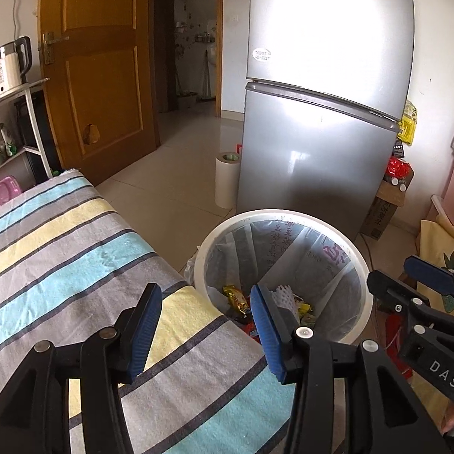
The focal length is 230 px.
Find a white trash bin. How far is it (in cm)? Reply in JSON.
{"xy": [270, 247], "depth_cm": 39.6}
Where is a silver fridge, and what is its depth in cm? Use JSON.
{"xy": [312, 116], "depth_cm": 54.9}
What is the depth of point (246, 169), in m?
0.779
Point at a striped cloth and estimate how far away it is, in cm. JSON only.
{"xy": [52, 266], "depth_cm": 21.8}
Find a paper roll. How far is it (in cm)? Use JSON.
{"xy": [228, 161], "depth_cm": 97.7}
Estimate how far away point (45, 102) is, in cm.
80.1
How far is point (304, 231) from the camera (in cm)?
35.4
